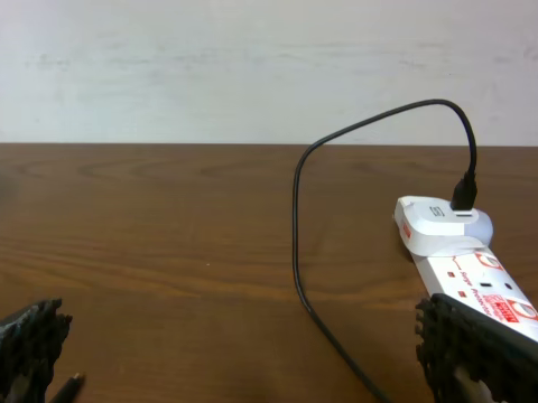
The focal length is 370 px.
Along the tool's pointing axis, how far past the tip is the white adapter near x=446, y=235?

about 7.8 inches

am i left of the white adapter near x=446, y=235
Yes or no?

yes

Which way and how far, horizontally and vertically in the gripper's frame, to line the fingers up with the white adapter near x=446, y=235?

7.1 inches right and 3.3 inches down

